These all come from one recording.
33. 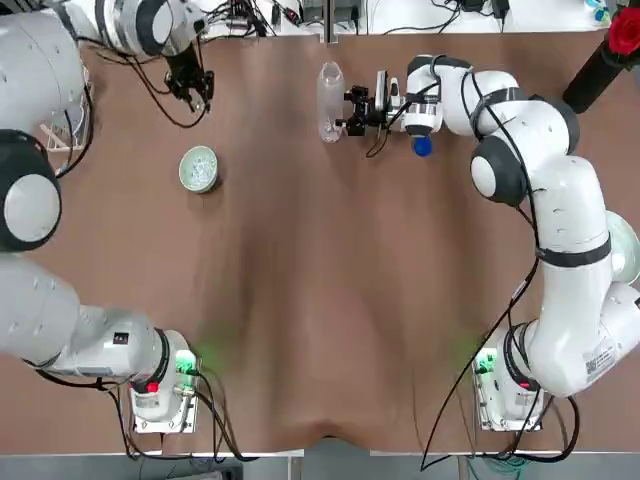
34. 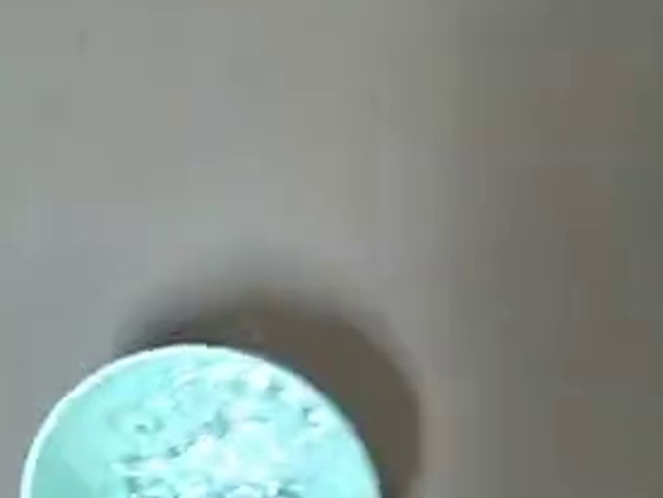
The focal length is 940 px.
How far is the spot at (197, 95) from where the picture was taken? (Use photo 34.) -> 394mm
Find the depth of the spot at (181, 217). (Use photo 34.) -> 399mm
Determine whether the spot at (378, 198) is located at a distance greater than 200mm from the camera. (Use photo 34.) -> yep
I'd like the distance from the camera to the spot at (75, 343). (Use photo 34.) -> 408mm
